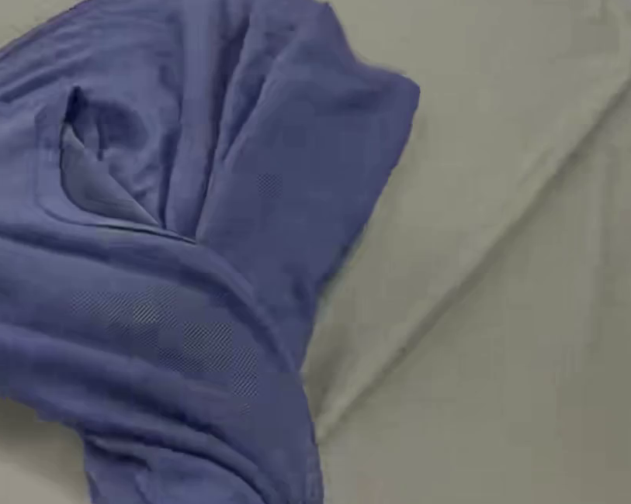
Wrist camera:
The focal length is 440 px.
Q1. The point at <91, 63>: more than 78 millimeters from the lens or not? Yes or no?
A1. yes

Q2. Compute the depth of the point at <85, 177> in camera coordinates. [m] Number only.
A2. 0.143

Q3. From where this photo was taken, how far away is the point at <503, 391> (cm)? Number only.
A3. 19.1

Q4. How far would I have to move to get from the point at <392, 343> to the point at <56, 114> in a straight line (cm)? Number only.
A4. 17.1

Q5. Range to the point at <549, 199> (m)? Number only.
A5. 0.266

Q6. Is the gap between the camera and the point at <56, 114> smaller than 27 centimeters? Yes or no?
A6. yes

